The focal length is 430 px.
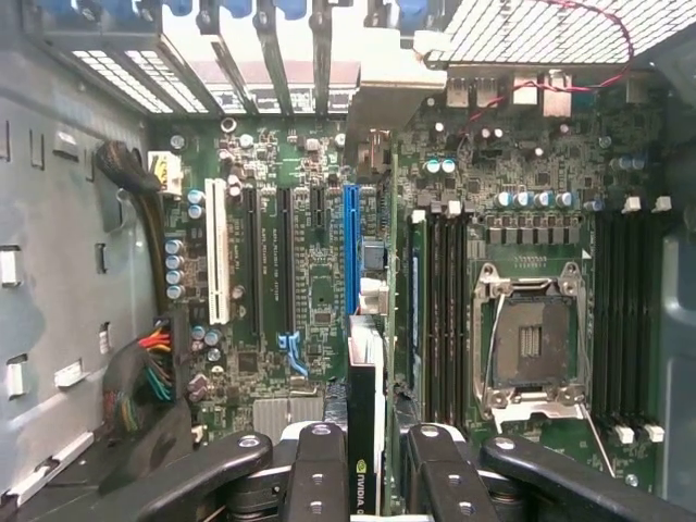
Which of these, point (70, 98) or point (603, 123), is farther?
point (603, 123)

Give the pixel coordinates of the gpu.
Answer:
(365,376)

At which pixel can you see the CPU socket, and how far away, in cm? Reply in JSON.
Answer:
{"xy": [535, 344], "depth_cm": 27.9}

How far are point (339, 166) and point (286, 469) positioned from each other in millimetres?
202

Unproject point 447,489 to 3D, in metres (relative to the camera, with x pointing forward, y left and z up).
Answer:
(0.080, -0.019, -0.042)

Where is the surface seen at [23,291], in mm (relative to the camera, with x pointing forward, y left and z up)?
(151, 115, -9)

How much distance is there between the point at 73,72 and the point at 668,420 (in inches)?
15.43

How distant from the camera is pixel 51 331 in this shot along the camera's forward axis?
0.166 m

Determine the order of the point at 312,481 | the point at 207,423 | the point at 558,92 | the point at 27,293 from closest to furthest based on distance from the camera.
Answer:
1. the point at 312,481
2. the point at 27,293
3. the point at 558,92
4. the point at 207,423

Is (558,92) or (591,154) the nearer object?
(558,92)

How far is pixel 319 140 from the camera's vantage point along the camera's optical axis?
26.5 centimetres

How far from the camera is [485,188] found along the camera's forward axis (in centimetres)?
27.2

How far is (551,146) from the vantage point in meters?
0.273

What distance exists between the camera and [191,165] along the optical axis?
0.261 meters

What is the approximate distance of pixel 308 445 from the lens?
0.329 ft

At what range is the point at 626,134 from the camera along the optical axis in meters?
0.275

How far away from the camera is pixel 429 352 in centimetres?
27.3

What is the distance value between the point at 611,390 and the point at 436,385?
0.383 feet

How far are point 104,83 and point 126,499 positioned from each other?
18.8cm
